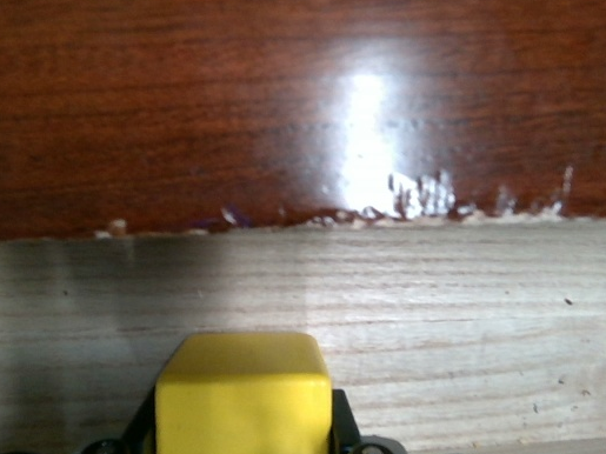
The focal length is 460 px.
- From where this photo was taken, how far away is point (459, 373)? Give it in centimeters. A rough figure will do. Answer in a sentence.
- Point (459, 373) lies at roughly 19 cm from the camera.
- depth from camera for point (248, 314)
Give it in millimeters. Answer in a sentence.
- Measured from the camera, point (248, 314) is 180 mm away.
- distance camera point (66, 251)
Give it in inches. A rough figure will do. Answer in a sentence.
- Relative to the camera, point (66, 251) sits at a depth of 7 in.
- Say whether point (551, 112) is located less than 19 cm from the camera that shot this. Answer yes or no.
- yes
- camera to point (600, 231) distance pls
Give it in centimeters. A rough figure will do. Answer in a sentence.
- The distance between the lens and point (600, 231) is 20 cm.
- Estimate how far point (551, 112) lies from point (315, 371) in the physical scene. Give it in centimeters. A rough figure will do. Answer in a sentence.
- Going straight from point (315, 371) to point (551, 112) covers 9 cm.
